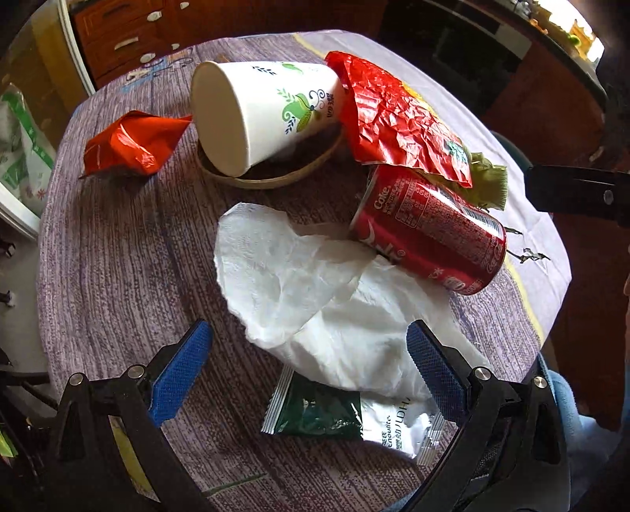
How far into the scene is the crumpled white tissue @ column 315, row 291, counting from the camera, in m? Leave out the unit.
0.116

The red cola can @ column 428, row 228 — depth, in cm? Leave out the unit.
11.3

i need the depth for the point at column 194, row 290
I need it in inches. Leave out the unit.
5.3

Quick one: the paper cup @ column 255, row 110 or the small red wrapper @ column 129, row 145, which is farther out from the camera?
small red wrapper

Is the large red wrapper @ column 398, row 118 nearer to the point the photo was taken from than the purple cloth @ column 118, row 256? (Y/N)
Y.

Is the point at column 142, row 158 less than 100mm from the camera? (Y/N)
N.

